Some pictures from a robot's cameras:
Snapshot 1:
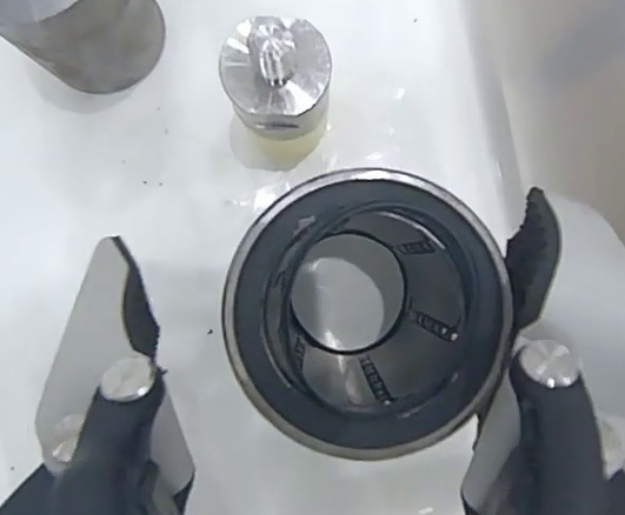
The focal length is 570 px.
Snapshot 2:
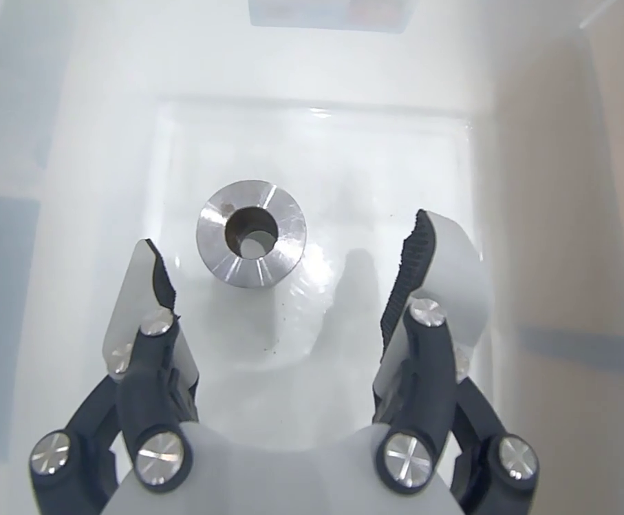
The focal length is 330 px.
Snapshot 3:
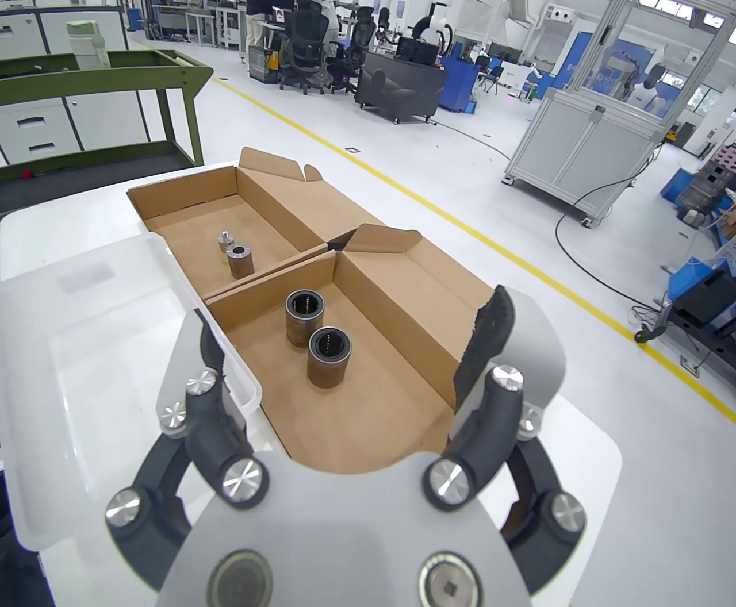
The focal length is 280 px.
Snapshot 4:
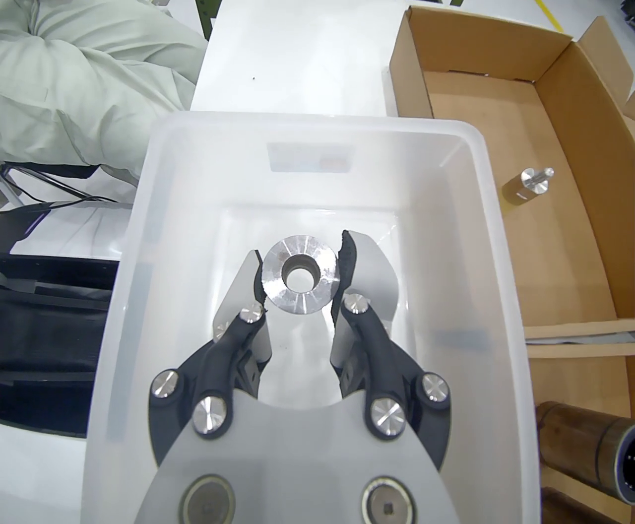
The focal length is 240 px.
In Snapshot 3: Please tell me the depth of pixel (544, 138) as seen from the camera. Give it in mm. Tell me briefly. Around 2345 mm.
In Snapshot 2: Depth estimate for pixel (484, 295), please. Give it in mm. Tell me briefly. 90 mm or so.
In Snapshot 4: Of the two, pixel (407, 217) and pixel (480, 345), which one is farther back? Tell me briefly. Farther: pixel (407, 217)
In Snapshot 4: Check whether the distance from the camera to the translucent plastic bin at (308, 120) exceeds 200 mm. No
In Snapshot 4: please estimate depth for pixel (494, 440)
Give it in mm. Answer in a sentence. It's roughly 106 mm from the lens.
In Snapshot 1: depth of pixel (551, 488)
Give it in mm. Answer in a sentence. I'd say 69 mm.
